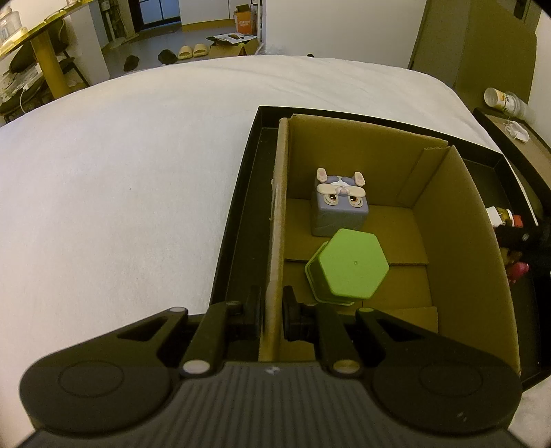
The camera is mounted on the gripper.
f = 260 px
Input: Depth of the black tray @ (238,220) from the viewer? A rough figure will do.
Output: 24 cm.
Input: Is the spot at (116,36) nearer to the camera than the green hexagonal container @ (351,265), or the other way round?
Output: The green hexagonal container @ (351,265).
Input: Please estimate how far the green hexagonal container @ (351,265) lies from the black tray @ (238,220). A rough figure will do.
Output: 12 cm.
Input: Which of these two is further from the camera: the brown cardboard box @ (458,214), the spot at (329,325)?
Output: The brown cardboard box @ (458,214).
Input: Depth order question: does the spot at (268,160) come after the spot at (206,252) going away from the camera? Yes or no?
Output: Yes.
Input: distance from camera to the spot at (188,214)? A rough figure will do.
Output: 25 cm.
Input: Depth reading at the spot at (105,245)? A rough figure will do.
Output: 23 cm.
